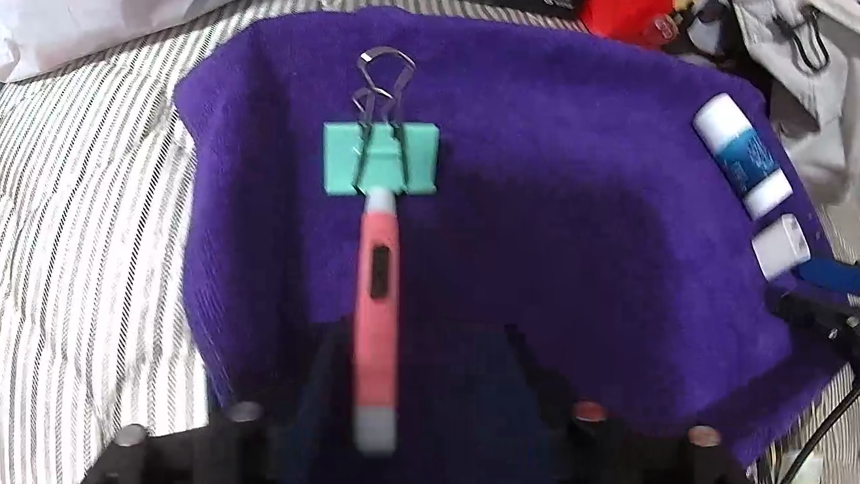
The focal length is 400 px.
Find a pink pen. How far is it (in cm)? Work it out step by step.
Location: (377, 251)
Edges: (354, 321), (398, 322)
Size in the image = √((398 - 354)² + (322 - 321)²) = 44 px
Real size ≈ 1.3 cm
Depth = focal length × real size / size in the image = 400 × 1.3 / 44 = 11.8 cm
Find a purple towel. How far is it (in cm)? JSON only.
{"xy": [581, 219], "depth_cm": 16.5}
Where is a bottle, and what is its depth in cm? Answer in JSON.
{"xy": [751, 169], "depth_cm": 17.8}
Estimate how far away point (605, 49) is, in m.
0.186
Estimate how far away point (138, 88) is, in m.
0.171
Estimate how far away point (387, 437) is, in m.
0.102
